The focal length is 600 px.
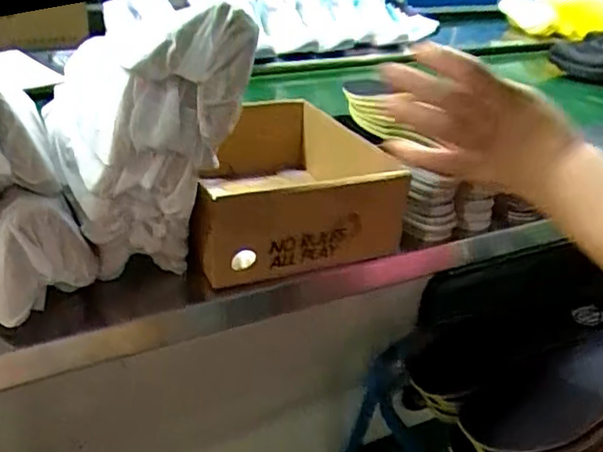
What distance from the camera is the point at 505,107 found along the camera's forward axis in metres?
0.396

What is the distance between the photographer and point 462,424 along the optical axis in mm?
743

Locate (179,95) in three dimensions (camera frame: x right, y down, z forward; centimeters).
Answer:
(-8.6, -9.2, 41.6)

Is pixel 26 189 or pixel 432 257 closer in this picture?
pixel 26 189

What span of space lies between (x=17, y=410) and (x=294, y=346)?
34.7 centimetres

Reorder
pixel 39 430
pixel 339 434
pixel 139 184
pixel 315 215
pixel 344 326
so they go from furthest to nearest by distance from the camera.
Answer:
pixel 339 434
pixel 344 326
pixel 39 430
pixel 315 215
pixel 139 184

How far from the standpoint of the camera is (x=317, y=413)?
0.942m

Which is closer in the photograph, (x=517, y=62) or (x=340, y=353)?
(x=340, y=353)

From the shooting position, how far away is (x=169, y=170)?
17.30 inches

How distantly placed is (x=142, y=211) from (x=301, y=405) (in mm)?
523

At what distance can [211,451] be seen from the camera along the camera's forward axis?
33.47 inches

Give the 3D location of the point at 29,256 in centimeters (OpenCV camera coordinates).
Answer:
(-21.2, 2.4, 45.8)

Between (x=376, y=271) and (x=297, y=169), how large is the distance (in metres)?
0.220

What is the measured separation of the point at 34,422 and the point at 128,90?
0.479 metres

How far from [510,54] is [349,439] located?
1.060m

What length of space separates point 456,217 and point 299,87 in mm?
712

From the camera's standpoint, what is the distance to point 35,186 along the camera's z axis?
17.96 inches

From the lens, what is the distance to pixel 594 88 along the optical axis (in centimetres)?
132.8

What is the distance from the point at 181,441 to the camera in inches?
31.45

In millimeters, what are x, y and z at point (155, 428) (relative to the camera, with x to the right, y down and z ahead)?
(-188, 260, 761)

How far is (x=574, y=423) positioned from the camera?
67.0 centimetres

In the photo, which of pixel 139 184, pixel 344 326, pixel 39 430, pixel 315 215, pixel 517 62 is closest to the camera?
pixel 139 184

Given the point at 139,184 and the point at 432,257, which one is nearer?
the point at 139,184
